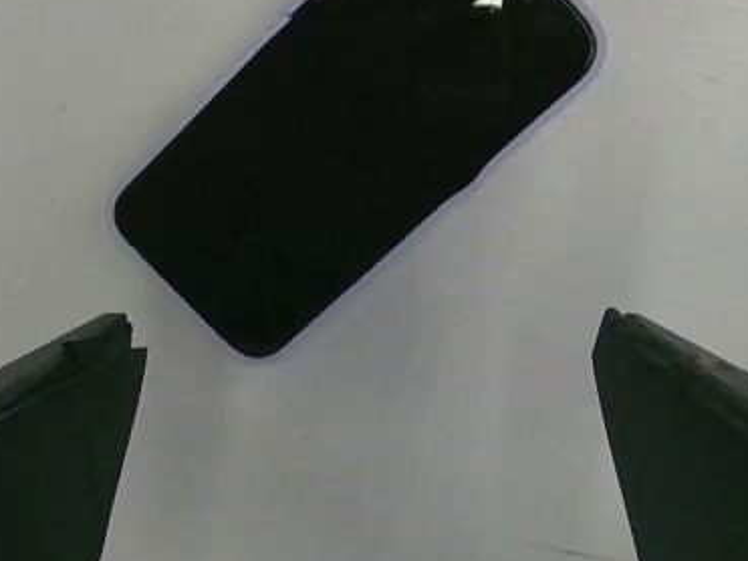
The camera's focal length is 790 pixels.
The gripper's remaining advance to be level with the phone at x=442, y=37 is 4.4 in.
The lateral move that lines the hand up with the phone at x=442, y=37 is 0.7 in to the right.
